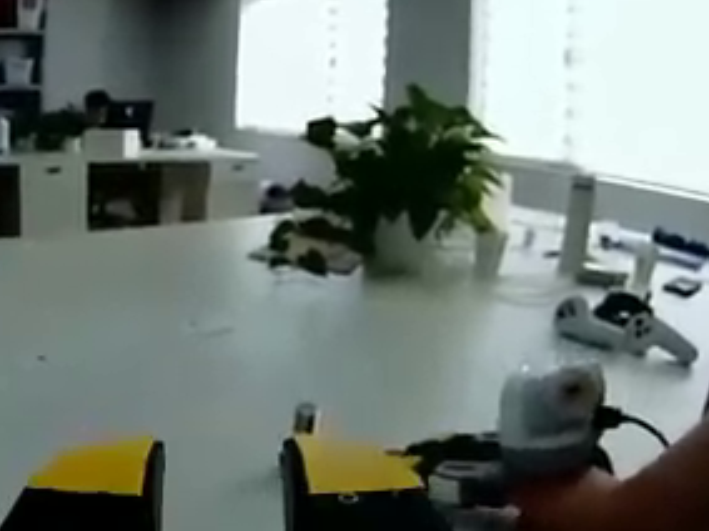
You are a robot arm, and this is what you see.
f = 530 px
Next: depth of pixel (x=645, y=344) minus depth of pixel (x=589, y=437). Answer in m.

Around 0.38m deeper.

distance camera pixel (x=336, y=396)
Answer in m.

Somewhere near 0.56m.

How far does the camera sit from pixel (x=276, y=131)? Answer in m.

About 3.95m from the camera.

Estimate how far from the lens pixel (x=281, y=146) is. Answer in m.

About 3.89m.

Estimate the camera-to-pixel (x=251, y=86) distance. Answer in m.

Estimated at 4.15m.

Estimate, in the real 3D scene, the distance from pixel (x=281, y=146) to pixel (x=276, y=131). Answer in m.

approx 0.15m

